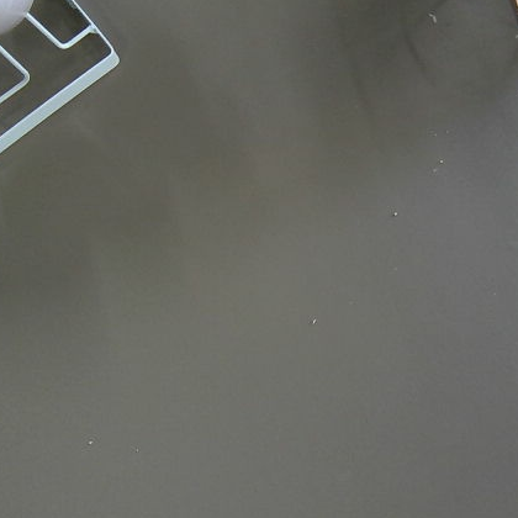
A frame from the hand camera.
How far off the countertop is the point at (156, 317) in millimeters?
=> 0
